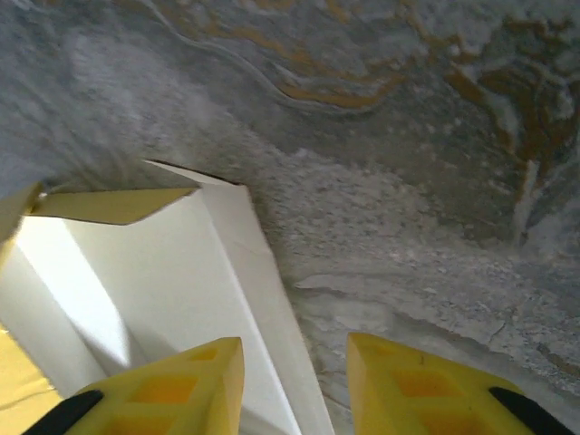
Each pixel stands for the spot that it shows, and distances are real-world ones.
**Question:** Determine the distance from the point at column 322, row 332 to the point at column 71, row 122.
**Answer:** 14.6 centimetres

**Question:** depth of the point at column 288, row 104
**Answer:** 10.2 centimetres

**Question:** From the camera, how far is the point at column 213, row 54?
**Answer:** 10.5 centimetres

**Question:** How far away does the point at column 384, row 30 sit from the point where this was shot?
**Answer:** 8.0 centimetres

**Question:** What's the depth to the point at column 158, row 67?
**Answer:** 11.8 centimetres

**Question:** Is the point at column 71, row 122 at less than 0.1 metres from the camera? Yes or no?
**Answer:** no

